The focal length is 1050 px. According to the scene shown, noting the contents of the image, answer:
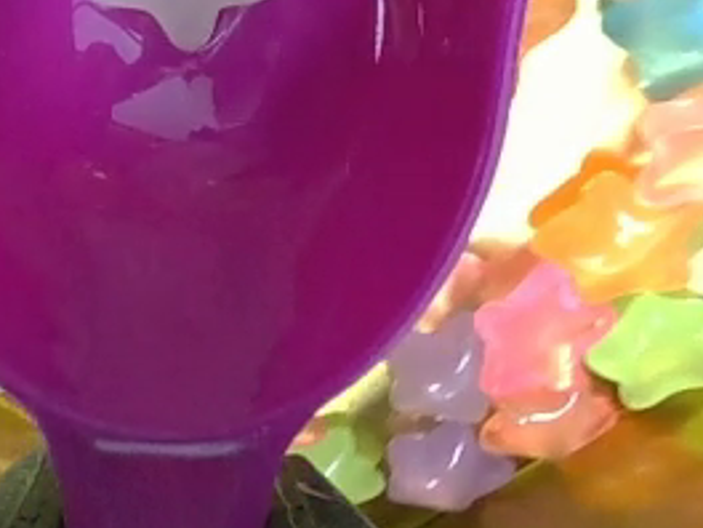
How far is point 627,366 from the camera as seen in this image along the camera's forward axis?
166 mm

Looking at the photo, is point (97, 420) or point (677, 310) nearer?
point (97, 420)

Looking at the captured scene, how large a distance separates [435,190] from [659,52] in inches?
1.72

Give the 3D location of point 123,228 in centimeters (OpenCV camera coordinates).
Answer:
(-2.3, -0.4, 10.3)

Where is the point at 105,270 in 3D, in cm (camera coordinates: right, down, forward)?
(-2.4, 0.1, 10.1)

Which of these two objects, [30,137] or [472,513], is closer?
[30,137]

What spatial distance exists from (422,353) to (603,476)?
3.7cm

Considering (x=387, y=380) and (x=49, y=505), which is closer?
(x=49, y=505)

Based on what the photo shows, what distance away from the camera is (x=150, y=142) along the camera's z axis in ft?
0.346

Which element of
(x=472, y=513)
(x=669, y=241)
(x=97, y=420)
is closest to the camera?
(x=97, y=420)

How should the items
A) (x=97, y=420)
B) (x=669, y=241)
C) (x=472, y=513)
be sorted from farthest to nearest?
(x=472, y=513)
(x=669, y=241)
(x=97, y=420)

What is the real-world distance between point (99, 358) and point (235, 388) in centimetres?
1.3

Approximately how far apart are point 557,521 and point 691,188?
63 millimetres

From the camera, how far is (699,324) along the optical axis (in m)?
0.162

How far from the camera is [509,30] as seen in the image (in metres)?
0.094

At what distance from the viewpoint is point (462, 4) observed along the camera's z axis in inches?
3.82

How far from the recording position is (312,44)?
0.104 metres

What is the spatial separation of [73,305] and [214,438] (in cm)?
1.9

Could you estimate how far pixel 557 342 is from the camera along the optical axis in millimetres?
163

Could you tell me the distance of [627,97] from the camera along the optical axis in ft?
0.436

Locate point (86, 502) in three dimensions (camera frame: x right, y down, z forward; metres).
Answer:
(-0.026, 0.023, 0.098)

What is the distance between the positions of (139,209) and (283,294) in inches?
0.67

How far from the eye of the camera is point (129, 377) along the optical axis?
9.6 cm
